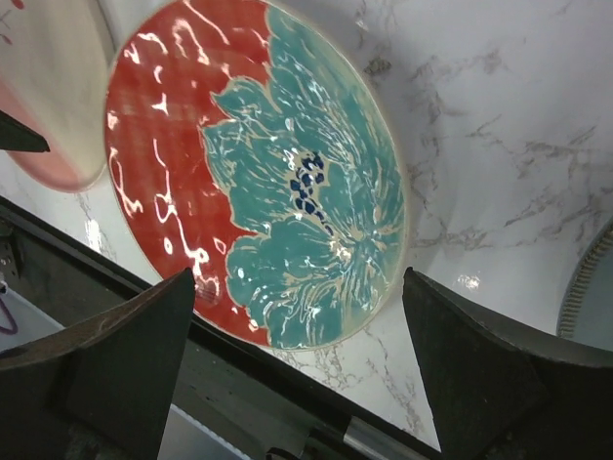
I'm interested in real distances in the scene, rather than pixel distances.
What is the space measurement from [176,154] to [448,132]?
0.17 meters

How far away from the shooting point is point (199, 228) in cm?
26.9

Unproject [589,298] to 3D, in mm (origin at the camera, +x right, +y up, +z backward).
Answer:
(120, -29, -162)

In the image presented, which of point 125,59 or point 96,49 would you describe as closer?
point 125,59

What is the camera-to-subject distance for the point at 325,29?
0.19 metres

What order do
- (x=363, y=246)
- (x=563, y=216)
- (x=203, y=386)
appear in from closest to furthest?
(x=563, y=216) → (x=363, y=246) → (x=203, y=386)

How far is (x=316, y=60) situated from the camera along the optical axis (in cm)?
17.5

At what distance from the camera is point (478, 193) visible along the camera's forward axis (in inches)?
7.26

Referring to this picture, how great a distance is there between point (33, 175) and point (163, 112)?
0.655 feet

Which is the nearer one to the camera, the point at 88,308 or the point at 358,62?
the point at 358,62

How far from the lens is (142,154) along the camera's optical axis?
10.21 inches

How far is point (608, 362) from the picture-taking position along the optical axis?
0.07m

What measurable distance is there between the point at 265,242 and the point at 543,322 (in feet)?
0.53

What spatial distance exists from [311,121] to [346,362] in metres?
0.17

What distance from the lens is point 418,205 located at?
201mm

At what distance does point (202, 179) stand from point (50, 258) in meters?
0.29

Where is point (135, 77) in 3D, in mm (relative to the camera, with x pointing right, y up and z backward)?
(-104, 92, -228)

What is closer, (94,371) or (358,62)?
(94,371)

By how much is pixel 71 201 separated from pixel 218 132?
219 millimetres

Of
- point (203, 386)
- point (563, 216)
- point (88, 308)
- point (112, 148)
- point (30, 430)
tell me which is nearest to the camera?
point (30, 430)

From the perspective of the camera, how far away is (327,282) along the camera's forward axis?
231 millimetres

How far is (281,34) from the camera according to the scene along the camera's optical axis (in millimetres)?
176

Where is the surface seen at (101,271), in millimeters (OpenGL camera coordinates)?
(-214, -43, -392)
